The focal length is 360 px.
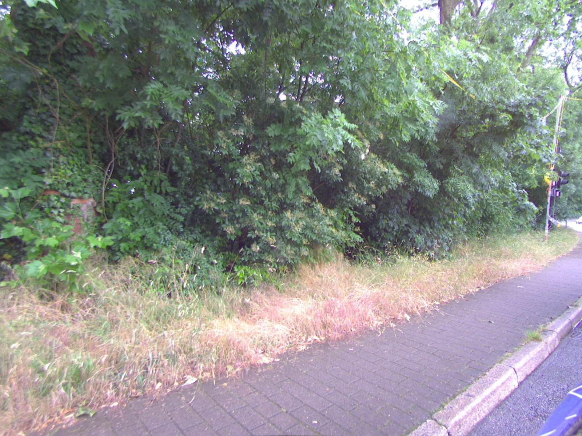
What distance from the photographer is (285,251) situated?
17.1ft

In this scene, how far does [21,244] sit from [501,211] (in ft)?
41.4

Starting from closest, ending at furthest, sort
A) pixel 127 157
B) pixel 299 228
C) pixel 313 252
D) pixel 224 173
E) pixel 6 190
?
pixel 6 190 < pixel 127 157 < pixel 224 173 < pixel 299 228 < pixel 313 252

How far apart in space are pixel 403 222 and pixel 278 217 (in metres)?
4.51

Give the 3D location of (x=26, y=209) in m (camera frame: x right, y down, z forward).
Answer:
(-2.74, -0.09, 3.74)

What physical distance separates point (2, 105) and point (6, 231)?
1.55 meters

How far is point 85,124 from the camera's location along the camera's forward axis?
395 cm

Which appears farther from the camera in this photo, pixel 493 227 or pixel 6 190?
pixel 493 227

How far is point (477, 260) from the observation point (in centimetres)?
796

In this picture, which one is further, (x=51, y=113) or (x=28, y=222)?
(x=51, y=113)

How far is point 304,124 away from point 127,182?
2155mm

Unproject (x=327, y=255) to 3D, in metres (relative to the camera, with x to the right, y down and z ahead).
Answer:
(0.65, 0.64, 6.47)

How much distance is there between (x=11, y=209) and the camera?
333cm

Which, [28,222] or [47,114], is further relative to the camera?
[47,114]

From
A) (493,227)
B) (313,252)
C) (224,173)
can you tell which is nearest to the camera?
(224,173)

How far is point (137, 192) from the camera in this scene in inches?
173

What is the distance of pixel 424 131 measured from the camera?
6.77m

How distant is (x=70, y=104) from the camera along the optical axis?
383 centimetres

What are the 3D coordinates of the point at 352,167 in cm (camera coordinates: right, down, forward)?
(111, -87, 650)

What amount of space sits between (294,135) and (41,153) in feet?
8.81

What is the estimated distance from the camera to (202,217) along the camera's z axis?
4.95 m

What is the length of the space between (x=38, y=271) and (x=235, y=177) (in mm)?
2163

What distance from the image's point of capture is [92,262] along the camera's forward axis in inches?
159
